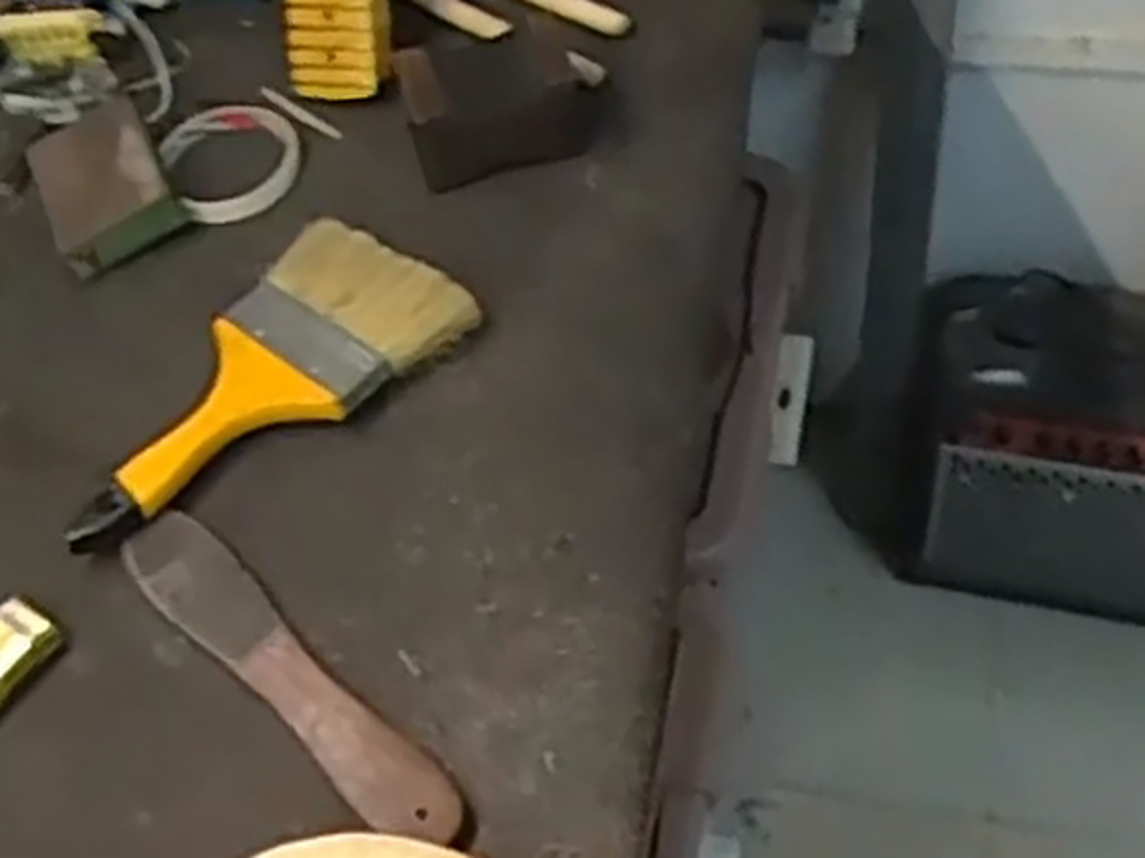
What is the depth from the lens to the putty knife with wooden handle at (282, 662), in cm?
66.6
